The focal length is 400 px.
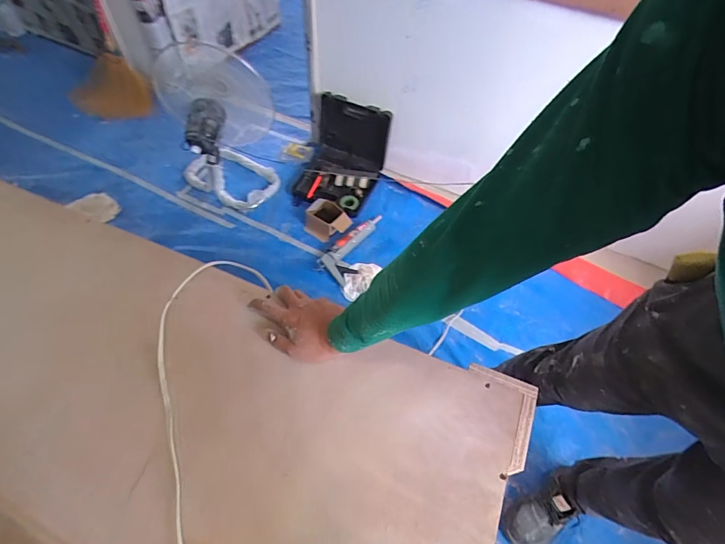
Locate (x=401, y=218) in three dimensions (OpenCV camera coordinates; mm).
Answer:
(172, -237, 1774)

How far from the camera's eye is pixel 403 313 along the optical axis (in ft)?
1.494

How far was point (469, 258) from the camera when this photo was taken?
14.38 inches

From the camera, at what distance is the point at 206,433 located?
527 mm

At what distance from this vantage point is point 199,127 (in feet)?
4.821

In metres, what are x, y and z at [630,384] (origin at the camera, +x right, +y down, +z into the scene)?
(0.423, 0.178, 0.634)

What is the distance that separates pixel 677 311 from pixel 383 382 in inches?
17.00

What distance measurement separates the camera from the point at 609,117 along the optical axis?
0.796 feet

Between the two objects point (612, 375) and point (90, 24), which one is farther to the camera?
point (90, 24)

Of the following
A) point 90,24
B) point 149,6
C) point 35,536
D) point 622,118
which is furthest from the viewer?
point 90,24

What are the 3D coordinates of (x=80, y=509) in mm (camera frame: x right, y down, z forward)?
(-348, 293, 496)

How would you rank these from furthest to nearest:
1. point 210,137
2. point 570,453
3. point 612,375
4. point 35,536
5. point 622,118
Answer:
point 210,137 → point 570,453 → point 612,375 → point 35,536 → point 622,118

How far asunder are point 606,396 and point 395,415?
0.400 metres

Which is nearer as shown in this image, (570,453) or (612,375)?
(612,375)

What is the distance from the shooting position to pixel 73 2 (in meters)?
2.097

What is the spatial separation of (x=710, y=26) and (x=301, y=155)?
6.415 feet

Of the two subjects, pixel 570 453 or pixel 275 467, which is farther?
pixel 570 453

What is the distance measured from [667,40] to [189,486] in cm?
60.3

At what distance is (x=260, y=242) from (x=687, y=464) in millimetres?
1458

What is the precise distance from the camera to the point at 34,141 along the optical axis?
181.4 cm

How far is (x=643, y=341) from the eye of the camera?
612mm

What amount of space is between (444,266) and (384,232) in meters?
1.327

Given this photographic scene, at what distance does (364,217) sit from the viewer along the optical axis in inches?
70.52
